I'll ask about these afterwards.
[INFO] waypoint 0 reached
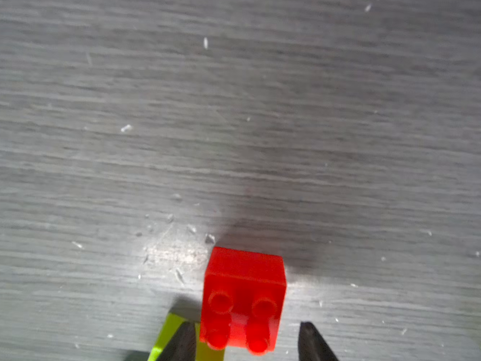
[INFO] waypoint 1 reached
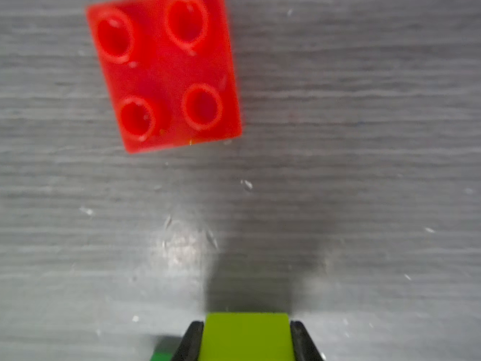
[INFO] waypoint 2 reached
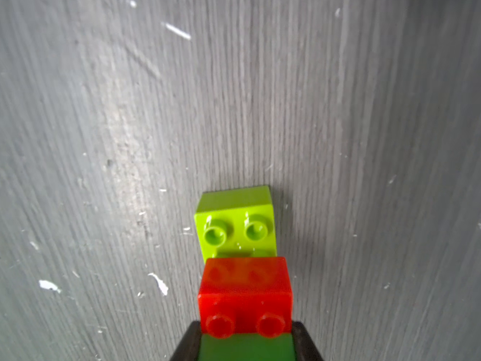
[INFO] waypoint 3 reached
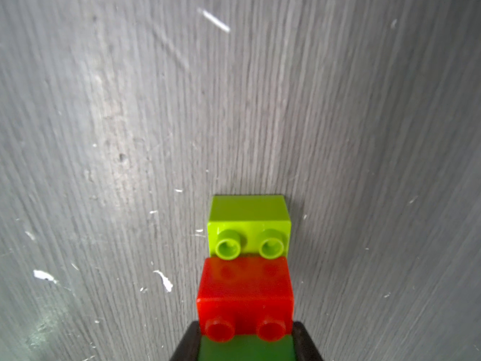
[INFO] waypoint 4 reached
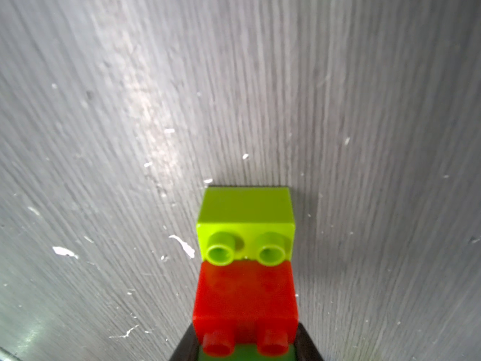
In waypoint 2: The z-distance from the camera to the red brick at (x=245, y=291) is 76 mm.
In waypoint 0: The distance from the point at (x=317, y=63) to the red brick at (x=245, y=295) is 84 mm.
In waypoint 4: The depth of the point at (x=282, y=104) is 74 mm.
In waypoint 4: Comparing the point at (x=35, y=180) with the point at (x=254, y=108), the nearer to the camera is the point at (x=254, y=108).
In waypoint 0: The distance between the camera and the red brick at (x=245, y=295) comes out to 90 mm.
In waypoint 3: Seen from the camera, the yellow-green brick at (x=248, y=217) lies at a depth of 90 mm.
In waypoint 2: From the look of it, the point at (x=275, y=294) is 75 mm from the camera.
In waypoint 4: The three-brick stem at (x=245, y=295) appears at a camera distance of 74 mm.
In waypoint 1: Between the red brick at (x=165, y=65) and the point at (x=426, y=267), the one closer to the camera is the red brick at (x=165, y=65).
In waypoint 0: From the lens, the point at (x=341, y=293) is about 108 mm away.
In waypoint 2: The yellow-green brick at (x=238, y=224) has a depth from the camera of 95 mm.
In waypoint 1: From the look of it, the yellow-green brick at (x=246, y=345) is 76 mm from the camera.
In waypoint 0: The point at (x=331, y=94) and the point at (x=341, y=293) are 82 mm apart.
